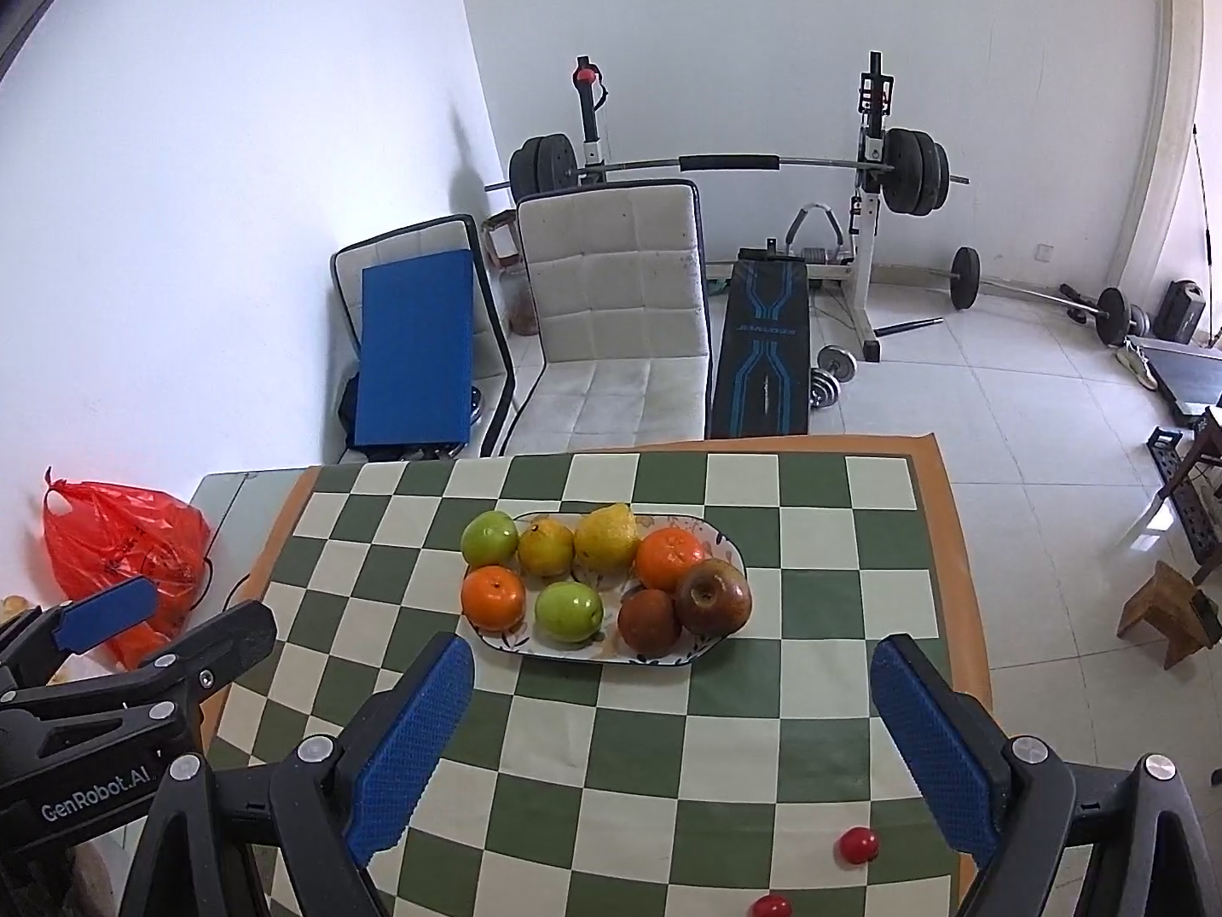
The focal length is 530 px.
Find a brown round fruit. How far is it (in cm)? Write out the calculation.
Pixel: (647, 623)
Opposite edges: (638, 591), (657, 654)
Span in the image = sqrt((657 - 638)**2 + (654 - 591)**2) = 66 px
True span ~ 5.5 cm
Depth = focal length * true span / span in the image = 530 * 5.5 / 66 = 44.2 cm
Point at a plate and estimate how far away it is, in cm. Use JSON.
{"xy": [524, 638], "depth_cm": 46.2}
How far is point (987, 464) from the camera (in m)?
1.433
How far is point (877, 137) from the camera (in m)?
1.385
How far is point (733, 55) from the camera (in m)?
1.444
